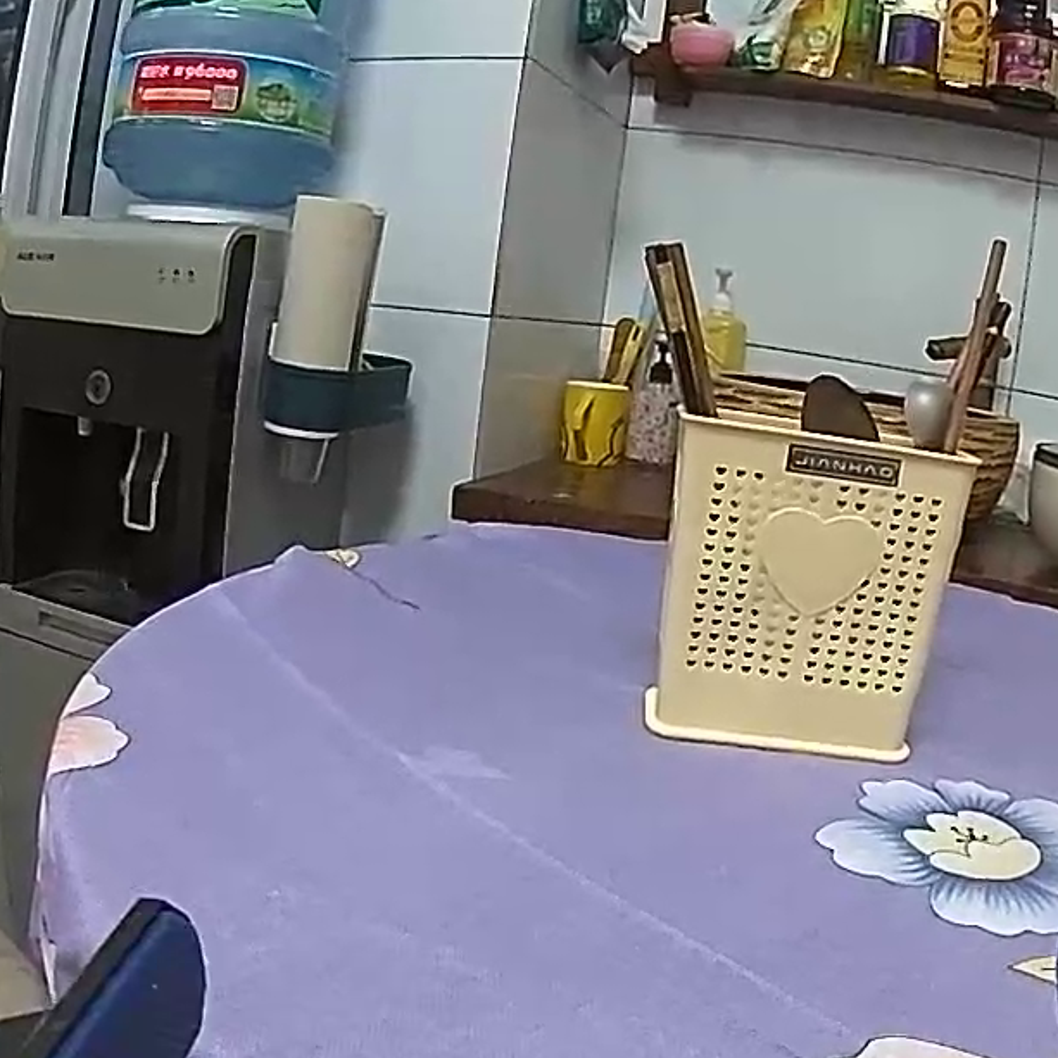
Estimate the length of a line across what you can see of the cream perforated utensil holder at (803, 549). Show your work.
Real size ≈ 13.1 cm
Opposite edges: (668, 574), (937, 608)
Size in pixels = √((937 - 668)² + (608 - 574)²) = 271 px
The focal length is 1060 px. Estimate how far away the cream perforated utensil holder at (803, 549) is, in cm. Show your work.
Distance = focal length · real size / size in pixels = 1060 · 13.1 / 271 = 51.2 cm
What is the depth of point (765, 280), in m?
1.453
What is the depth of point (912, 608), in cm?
49.7
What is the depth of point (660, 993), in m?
0.309
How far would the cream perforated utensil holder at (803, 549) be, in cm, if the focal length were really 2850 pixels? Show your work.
Distance = focal length · real size / size in pixels = 2850 · 13.1 / 271 = 137.8 cm
